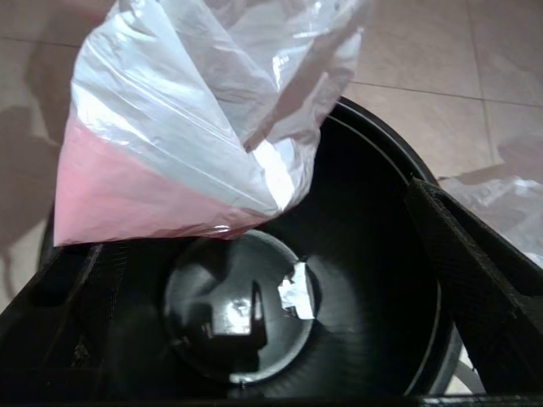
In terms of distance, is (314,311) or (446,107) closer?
(314,311)

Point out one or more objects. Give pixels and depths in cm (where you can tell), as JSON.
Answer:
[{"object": "shiny scrap", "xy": [297, 291], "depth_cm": 46.3}, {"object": "black bin", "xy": [382, 316]}]

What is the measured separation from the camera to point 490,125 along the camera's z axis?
0.585 m

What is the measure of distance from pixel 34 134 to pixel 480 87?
2.277ft

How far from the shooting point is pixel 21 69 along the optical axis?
542 millimetres

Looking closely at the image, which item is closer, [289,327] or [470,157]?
[289,327]

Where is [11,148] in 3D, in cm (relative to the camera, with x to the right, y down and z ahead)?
(-37.6, -7.9, 50.0)

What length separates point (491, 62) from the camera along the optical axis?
2.081ft

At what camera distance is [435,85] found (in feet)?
1.979

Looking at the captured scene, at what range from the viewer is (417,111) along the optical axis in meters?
0.580

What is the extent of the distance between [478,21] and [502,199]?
1.528ft

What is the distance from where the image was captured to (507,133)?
584mm

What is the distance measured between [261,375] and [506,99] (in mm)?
563

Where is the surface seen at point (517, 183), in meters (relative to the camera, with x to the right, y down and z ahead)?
(0.227, -0.018, 0.354)

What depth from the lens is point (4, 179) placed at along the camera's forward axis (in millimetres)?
485

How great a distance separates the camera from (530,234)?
1.131 ft

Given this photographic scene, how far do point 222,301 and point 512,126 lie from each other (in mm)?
514

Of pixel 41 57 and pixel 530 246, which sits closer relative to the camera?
pixel 530 246
